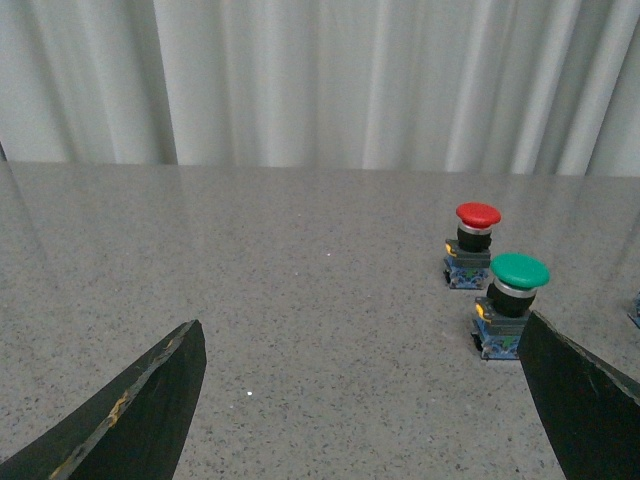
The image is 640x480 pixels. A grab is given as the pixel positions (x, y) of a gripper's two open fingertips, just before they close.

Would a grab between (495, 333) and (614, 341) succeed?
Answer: No

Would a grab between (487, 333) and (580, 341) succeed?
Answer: No

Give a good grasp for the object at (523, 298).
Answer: [[470, 300], [549, 302]]

